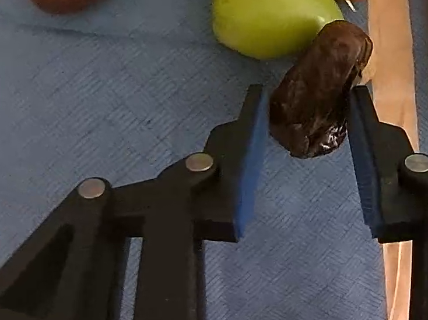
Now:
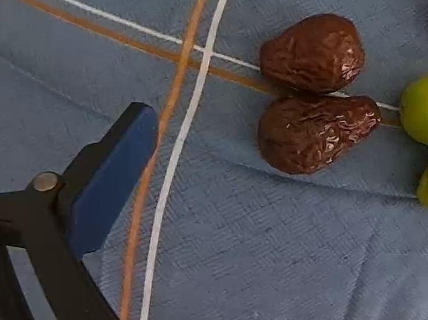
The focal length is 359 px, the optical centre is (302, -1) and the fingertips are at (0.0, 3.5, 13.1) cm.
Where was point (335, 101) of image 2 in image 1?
out of view
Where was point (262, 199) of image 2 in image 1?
[48, 55]
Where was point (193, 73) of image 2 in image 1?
out of view
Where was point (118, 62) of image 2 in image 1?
out of view
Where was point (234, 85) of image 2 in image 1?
out of view
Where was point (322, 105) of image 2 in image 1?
out of view
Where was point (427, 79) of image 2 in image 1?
out of view
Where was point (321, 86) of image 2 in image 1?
out of view
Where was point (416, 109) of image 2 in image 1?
out of view
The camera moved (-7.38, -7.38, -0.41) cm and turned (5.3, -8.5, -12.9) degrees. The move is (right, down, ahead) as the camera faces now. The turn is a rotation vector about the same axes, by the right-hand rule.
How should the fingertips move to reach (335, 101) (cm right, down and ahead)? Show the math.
Same point in image 1: out of view, so can't triangulate
Estimated depth ~ 14.3 cm
Right of the camera = (x - centre x) * depth / focal length = (335 - 302) * 14.3 / 359 = 1.3 cm
Down from the camera = (y - centre y) * depth / focal length = (101 - (-1)) * 14.3 / 359 = 4.1 cm
Offset = (right, down, depth) - fingertips = (1.3, 4.1, 14.3) - (0.0, 3.5, 13.1) = (1.3, 0.6, 1.2) cm
Is that point where the fingertips would close? maybe
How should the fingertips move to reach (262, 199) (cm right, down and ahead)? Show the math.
Same point in image 1: (48, 55)
Lens distortion: too large to triangulate
Estimated depth ~ 13.8 cm
Right of the camera ~ -1.7 cm
Down from the camera ~ 8.7 cm
Offset = (right, down, depth) - fingertips = (-1.7, 8.7, 13.8) - (0.0, 3.5, 13.1) = (-1.7, 5.2, 0.7) cm
Is that point where the fingertips would close? no
